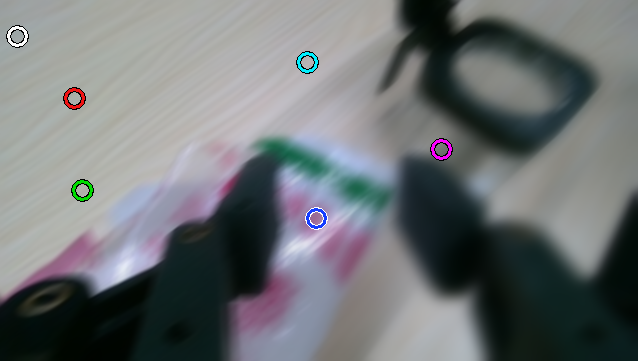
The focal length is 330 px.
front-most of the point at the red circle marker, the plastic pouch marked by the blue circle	The plastic pouch marked by the blue circle.
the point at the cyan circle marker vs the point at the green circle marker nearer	The point at the green circle marker.
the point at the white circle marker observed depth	294 mm.
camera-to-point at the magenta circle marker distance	243 mm.
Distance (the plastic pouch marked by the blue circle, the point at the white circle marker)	338 mm.
